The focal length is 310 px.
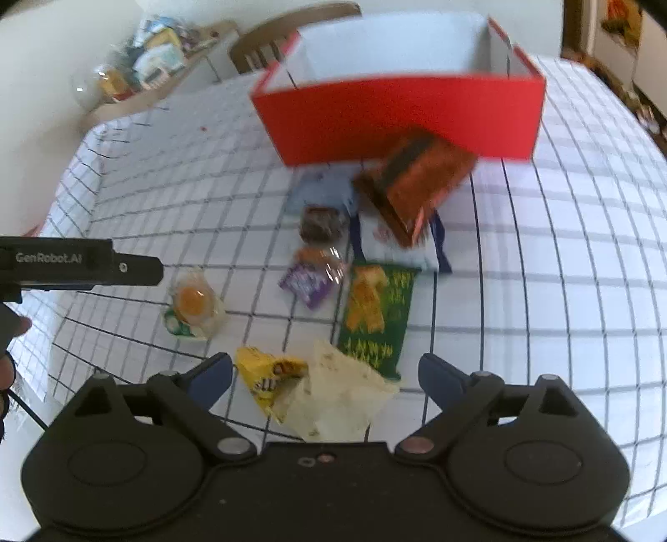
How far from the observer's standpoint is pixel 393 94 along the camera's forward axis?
0.228m

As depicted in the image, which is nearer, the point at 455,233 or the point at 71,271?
the point at 71,271

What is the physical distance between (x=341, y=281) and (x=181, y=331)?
0.147 metres

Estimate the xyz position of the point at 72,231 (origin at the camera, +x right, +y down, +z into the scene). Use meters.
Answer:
(-0.511, -0.105, 0.460)

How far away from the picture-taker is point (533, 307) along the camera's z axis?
0.205 meters

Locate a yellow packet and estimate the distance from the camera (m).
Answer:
[269,375], 0.206 m

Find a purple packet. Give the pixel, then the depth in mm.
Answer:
(306,284), 255 mm

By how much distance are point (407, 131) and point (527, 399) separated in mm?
268

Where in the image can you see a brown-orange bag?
[417,183]

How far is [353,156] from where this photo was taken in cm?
31.4

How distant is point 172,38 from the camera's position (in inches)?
29.20

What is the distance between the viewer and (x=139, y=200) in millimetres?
421

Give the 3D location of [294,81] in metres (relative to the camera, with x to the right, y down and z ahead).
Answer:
(-0.043, -0.256, 0.333)

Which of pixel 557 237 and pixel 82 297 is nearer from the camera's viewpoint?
pixel 557 237

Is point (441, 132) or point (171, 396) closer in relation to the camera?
point (171, 396)

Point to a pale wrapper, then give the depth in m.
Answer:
[333, 395], 0.180 m

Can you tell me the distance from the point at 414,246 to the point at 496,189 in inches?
4.60

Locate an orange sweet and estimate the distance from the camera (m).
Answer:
(193,306), 0.253 m

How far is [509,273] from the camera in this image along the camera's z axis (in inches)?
8.78

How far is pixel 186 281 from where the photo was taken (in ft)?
0.866

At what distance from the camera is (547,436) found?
50 millimetres

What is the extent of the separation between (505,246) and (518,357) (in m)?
0.096

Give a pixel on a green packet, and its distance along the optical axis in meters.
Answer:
(375, 313), 0.219 meters
